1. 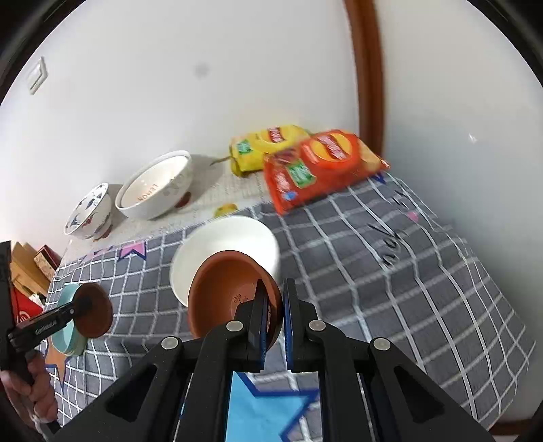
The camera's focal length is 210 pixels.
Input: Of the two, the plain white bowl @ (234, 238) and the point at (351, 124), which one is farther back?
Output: point at (351, 124)
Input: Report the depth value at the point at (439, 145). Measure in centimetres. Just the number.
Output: 28.7
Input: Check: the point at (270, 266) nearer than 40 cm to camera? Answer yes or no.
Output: yes
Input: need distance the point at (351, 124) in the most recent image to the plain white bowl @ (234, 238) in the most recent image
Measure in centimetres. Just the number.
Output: 46.5
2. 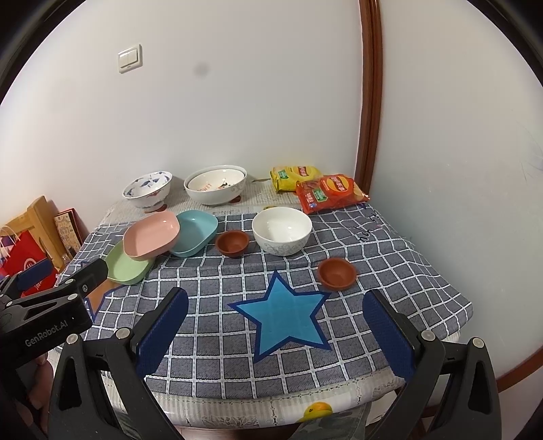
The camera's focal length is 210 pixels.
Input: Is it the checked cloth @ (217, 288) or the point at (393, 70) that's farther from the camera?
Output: point at (393, 70)
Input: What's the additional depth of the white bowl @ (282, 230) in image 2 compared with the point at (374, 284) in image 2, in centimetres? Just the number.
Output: 10.6
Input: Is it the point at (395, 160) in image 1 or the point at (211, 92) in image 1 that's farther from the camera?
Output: point at (395, 160) in image 1
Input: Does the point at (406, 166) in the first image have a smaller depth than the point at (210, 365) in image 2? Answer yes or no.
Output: no
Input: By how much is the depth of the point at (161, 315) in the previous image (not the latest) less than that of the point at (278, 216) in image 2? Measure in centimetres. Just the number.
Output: 23.3
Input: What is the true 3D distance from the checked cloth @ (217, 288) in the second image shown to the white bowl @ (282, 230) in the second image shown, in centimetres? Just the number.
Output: 18.9
